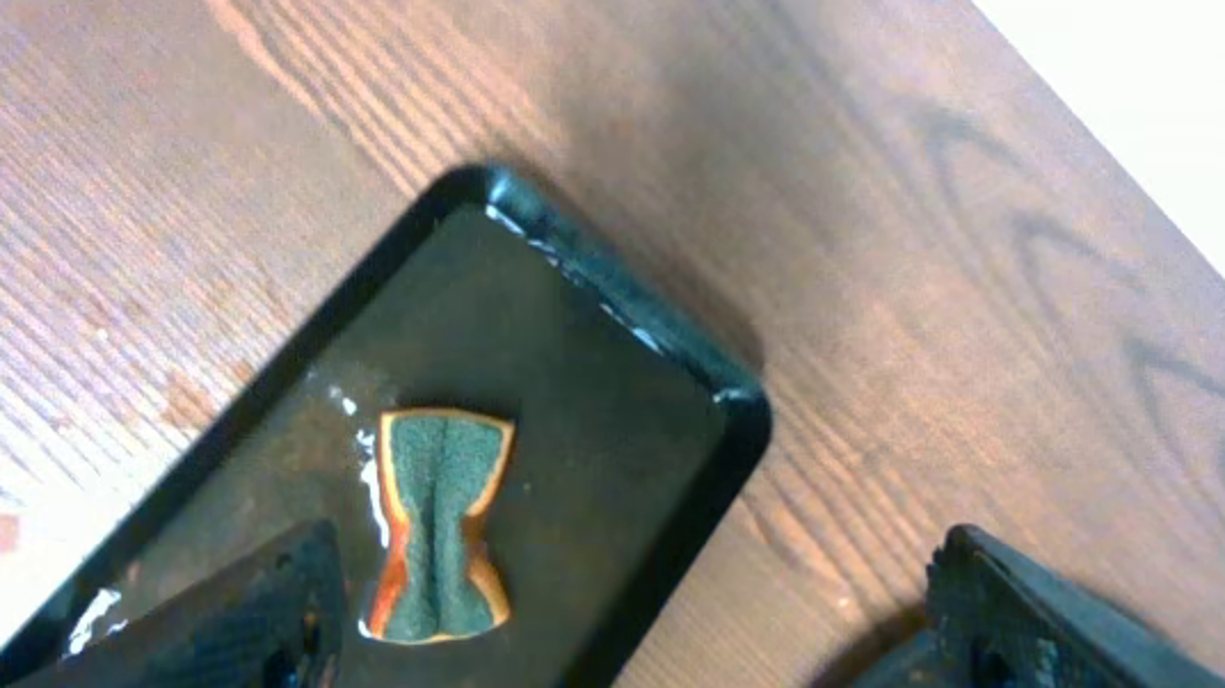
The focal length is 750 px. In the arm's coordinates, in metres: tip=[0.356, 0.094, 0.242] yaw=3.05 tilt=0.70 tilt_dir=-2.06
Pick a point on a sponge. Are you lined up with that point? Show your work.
Sponge: pixel (442, 446)
Where the gripper would land if lowered straight down: (467, 471)
Offset right in the image ≈ -0.011 m
Offset up in the image ≈ 0.010 m
Image right, in the arm's axes = (cos(yaw), sin(yaw)) = (cos(3.05), sin(3.05)) = (-0.996, 0.091)
Image up, in the arm's axes = (-sin(yaw), cos(yaw)) = (-0.091, -0.996)
Move = offset right × image right + offset up × image up = -0.011 × (-0.996, 0.091) + 0.010 × (-0.091, -0.996) = (0.010, -0.011) m
Target = tip + move = (0.356, 0.094) + (0.010, -0.011) = (0.366, 0.083) m
Length of the move = √(0.010² + (-0.011)²) = 0.015 m
Lined up (within 0.02 m)? 0.015 < 0.02, so yes
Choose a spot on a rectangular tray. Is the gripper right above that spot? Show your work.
Rectangular tray: pixel (487, 318)
Where the gripper would land if lowered straight down: (467, 471)
Offset right in the image ≈ 0.009 m
Offset up in the image ≈ 0.068 m
Image right, in the arm's axes = (cos(yaw), sin(yaw)) = (cos(3.05), sin(3.05)) = (-0.996, 0.091)
Image up, in the arm's axes = (-sin(yaw), cos(yaw)) = (-0.091, -0.996)
Move = offset right × image right + offset up × image up = 0.009 × (-0.996, 0.091) + 0.068 × (-0.091, -0.996) = (-0.015, -0.067) m
Target = tip + move = (0.356, 0.094) + (-0.015, -0.067) = (0.341, 0.027) m
Length of the move = √((-0.015)² + (-0.067)²) = 0.069 m
Lined up (within 0.02 m)? 0.069 ≥ 0.02, so no
